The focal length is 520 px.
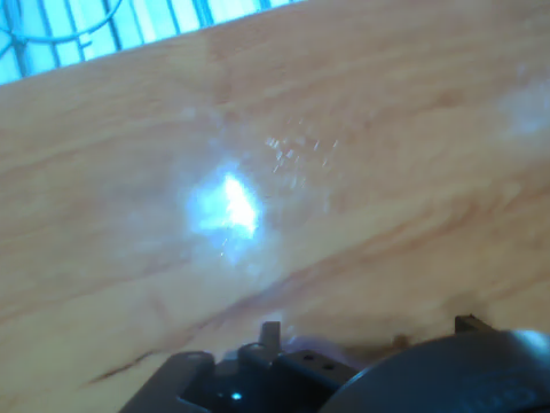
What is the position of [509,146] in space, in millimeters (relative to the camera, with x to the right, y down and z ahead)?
(174, -45, 386)

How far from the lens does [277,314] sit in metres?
0.364

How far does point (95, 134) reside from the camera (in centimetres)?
37.6

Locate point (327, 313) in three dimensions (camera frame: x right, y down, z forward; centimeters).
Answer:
(3.7, 7.6, 36.6)

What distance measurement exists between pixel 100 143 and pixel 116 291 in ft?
0.349

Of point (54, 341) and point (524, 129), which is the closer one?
point (54, 341)

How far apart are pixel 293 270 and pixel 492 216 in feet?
0.494

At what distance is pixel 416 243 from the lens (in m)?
0.374

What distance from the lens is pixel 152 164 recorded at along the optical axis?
0.374 meters

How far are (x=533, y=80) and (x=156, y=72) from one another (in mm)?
283

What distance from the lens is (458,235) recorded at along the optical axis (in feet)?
1.233

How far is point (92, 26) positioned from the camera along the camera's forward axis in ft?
1.274

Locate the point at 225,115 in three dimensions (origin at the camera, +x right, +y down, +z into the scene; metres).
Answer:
(-0.037, -0.067, 0.381)

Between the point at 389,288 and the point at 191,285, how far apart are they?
140 mm

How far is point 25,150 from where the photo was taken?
14.65 inches

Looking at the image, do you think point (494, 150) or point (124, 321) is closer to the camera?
point (124, 321)

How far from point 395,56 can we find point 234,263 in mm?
196

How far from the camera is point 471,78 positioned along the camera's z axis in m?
0.391

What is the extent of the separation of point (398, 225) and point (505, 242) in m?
0.079

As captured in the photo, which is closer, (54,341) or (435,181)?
(54,341)

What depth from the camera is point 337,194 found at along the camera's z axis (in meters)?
0.376
